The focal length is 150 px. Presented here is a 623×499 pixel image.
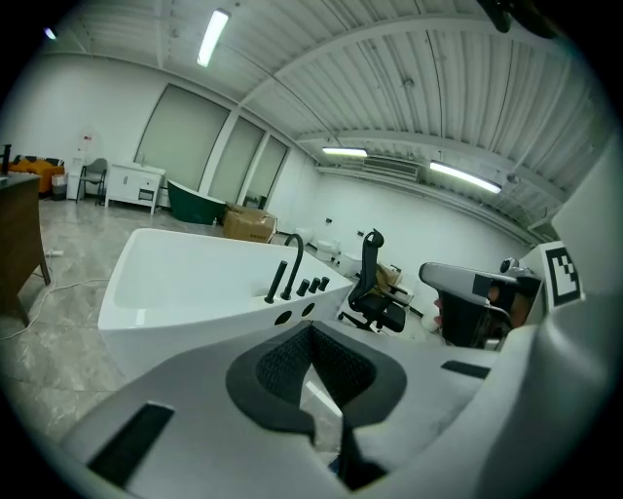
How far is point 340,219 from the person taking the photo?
4.27 m

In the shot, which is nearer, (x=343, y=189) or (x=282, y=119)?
(x=282, y=119)

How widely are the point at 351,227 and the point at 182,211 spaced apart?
13.155 ft

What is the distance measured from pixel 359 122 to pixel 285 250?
8.947 feet

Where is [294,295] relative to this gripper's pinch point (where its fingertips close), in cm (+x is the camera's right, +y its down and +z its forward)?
(-8.8, 18.0, 61.0)

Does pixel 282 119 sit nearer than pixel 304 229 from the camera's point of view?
Yes

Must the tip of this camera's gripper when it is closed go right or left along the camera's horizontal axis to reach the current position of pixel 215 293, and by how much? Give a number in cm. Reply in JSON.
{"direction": "left", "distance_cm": 73.4}

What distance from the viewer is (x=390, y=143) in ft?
7.56

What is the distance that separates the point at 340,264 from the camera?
11.452 ft

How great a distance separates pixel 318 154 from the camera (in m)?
4.16

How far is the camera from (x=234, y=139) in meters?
2.76

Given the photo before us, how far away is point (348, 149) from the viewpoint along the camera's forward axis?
2.76m

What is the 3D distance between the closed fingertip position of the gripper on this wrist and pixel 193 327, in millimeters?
471

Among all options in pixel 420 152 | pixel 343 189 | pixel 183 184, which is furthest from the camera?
pixel 343 189

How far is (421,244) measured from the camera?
2.91 metres

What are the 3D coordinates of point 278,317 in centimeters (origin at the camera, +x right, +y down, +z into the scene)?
(-14.8, 31.8, 64.8)

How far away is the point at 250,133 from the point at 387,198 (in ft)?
12.63

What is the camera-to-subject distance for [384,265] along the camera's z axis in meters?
2.96

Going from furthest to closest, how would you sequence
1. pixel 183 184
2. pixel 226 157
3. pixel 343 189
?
pixel 343 189 > pixel 226 157 > pixel 183 184

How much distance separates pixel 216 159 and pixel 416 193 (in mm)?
4705

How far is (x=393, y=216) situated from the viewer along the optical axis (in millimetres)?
3350

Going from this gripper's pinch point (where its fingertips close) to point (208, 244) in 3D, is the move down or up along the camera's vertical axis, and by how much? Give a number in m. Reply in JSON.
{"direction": "up", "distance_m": 0.092}

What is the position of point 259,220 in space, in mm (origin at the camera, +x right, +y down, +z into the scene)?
(-935, -530, 2593)

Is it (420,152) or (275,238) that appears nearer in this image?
(420,152)

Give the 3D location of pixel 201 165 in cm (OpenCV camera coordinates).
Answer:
(-242.2, -187.3, 255.4)

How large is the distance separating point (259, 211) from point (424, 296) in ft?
13.01

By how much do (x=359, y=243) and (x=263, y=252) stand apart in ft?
10.28
